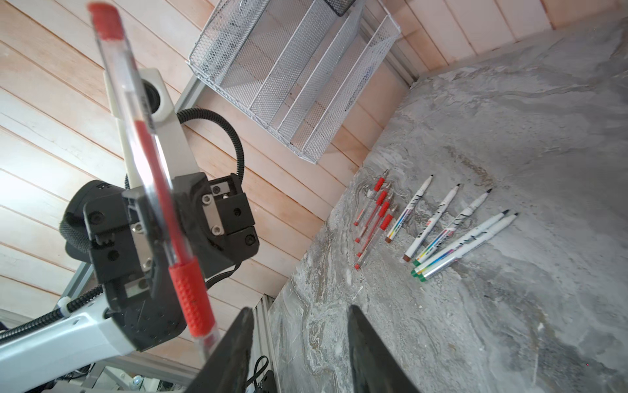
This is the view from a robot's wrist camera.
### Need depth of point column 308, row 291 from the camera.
49.8 cm

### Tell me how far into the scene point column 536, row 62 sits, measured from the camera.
32.6 cm

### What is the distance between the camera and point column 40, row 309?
52.5 cm

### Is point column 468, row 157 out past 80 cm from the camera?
nope

